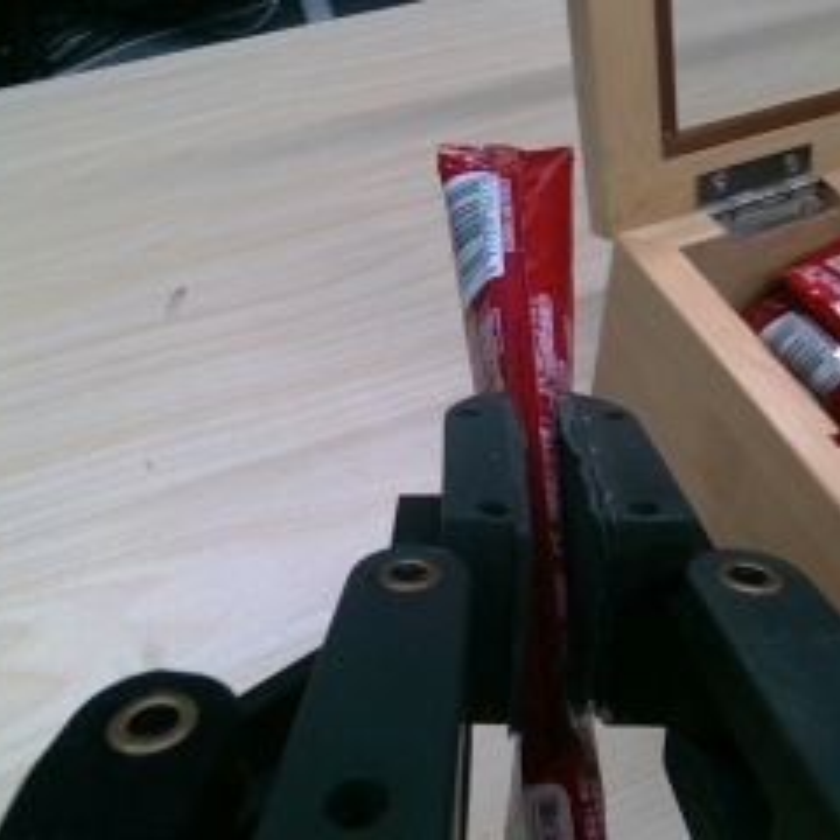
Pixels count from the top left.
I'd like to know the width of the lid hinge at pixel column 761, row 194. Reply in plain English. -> It measures about 0.7 inches.
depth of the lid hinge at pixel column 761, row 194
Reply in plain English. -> Somewhere near 8.4 inches.
